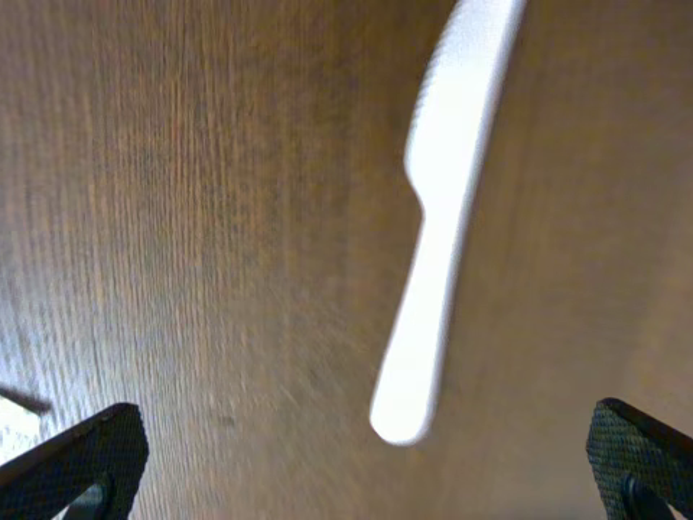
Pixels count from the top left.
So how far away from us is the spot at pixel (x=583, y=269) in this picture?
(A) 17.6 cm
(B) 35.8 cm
(A) 17.6 cm
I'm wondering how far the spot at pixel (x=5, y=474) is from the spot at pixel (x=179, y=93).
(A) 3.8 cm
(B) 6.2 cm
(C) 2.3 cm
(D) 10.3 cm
(D) 10.3 cm
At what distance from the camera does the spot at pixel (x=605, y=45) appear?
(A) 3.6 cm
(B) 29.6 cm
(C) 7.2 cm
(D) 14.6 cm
(D) 14.6 cm
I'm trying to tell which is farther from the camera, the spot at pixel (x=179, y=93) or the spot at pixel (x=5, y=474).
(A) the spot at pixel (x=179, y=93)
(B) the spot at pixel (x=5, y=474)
(A) the spot at pixel (x=179, y=93)
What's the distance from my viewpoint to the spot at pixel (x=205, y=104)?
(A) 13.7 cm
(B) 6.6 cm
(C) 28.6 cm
(A) 13.7 cm
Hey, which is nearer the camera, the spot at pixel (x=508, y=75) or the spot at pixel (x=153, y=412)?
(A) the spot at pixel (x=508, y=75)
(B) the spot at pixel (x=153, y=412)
(A) the spot at pixel (x=508, y=75)
